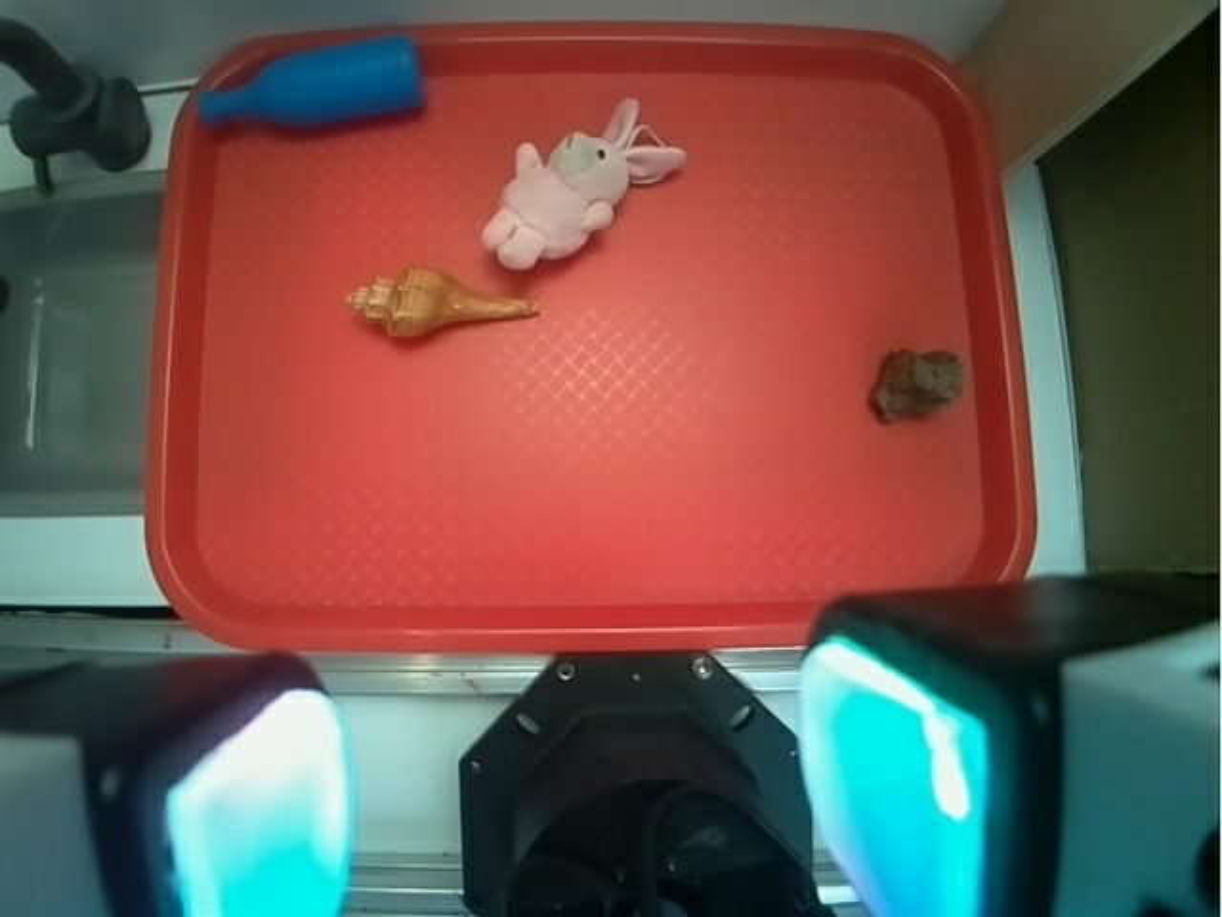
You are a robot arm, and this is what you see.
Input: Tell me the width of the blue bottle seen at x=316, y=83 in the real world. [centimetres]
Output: Approx. 3.4 cm.
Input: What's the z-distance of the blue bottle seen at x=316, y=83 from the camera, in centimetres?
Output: Approx. 28.5 cm.
